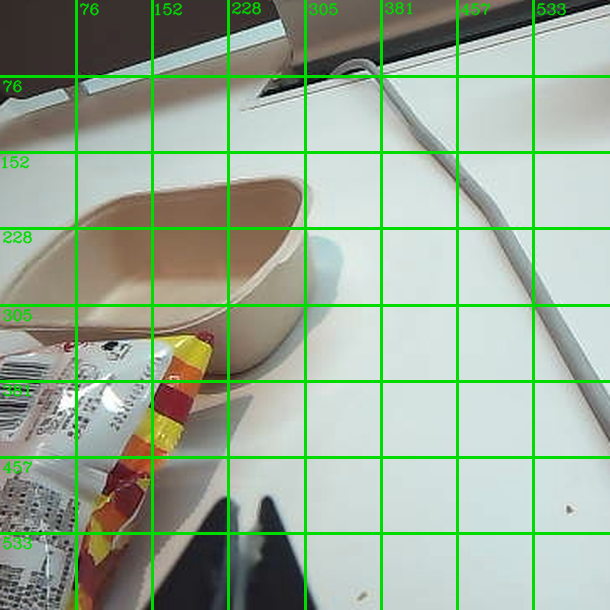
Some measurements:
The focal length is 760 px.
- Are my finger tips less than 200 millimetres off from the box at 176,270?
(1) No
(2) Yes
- 1
